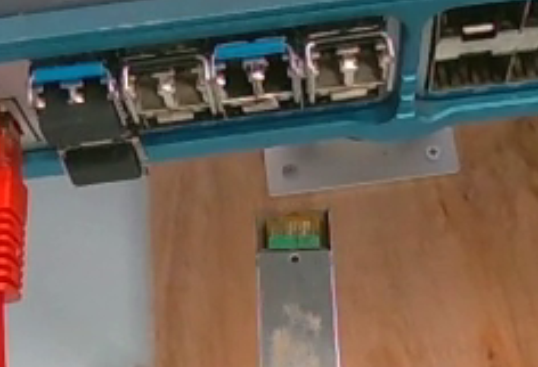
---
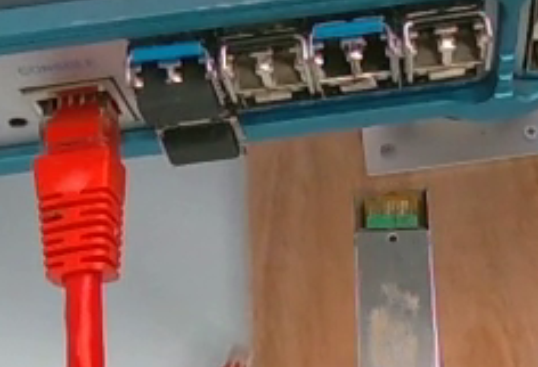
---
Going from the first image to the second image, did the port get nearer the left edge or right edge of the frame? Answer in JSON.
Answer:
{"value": "right edge"}
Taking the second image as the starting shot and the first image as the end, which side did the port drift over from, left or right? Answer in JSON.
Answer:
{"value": "right"}
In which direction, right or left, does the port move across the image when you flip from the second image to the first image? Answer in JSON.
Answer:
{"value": "left"}
